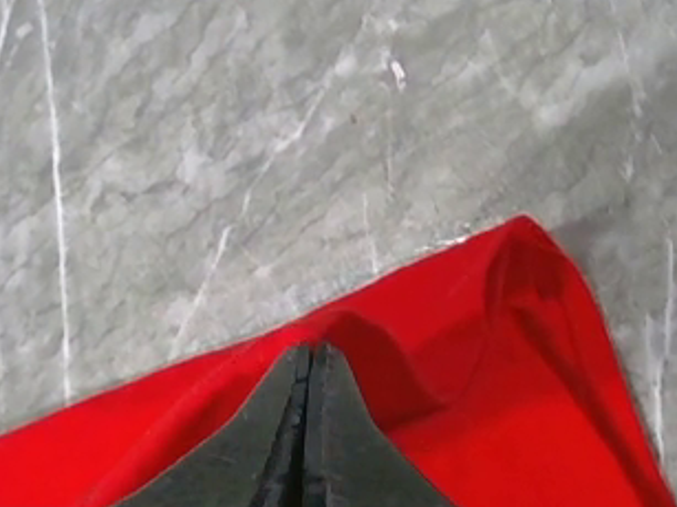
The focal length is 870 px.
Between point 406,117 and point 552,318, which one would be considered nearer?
point 552,318

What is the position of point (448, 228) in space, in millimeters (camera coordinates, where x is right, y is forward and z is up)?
(35, 273, 8)

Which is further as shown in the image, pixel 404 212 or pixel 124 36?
pixel 124 36

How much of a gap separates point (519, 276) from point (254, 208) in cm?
10.2

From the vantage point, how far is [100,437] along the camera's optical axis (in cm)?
34.0

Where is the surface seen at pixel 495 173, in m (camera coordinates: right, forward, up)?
(0.048, 0.265, 0.025)

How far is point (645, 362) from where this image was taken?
244 millimetres

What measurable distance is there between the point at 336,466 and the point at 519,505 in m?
0.176

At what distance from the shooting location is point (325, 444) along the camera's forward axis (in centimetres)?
9.8

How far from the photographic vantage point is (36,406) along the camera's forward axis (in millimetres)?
361

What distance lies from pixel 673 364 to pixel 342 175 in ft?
0.392

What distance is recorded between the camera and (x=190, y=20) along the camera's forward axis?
0.321 m

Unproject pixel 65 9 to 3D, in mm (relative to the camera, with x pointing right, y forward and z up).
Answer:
(-111, 351, 99)

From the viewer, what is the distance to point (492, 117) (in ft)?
0.872

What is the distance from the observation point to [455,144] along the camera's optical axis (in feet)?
0.891

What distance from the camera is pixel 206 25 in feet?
1.042

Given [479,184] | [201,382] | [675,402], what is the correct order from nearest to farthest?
[675,402]
[479,184]
[201,382]

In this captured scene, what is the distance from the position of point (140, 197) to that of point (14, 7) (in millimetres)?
107

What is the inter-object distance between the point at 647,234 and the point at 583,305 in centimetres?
2.7

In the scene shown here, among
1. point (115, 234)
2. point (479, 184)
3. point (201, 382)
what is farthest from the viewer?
point (115, 234)

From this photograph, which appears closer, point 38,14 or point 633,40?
point 633,40

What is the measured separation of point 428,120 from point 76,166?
0.153m

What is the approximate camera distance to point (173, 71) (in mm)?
325
